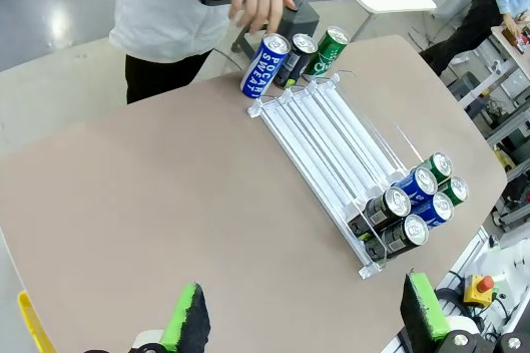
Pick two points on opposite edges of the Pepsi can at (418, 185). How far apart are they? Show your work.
True size ≈ 5.4 cm
Endpoints: (408, 173), (428, 198)
Size in pixels = sqrt((428 - 408)^2 + (198 - 173)^2) = 32 px
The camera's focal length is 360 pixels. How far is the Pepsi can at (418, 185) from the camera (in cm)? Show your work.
Depth = focal length * true size / size in pixels = 360 * 5.4 / 32 = 60.8 cm
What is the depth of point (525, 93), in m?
2.836
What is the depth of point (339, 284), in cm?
60.9
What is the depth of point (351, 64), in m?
0.881
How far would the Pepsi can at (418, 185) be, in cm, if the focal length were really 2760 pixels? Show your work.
Depth = focal length * true size / size in pixels = 2760 * 5.4 / 32 = 465.8 cm
